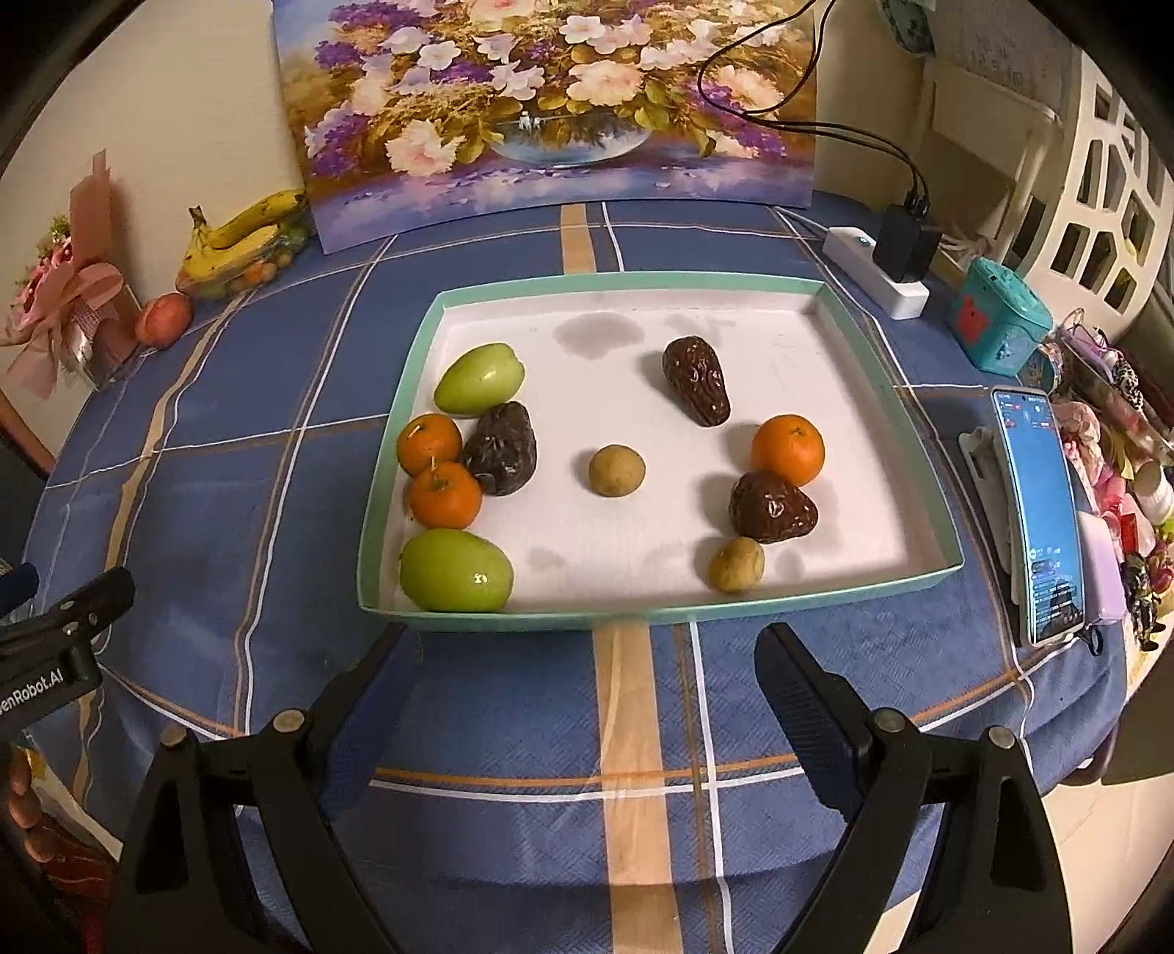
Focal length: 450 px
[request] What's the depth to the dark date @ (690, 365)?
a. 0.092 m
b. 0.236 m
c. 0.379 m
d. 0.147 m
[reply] b
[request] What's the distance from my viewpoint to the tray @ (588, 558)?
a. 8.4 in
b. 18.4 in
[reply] a
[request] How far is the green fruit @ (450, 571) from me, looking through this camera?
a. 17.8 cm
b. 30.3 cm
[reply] a
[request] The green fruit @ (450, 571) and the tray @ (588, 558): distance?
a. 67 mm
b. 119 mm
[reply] a
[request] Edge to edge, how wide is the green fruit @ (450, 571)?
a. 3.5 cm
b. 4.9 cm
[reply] a
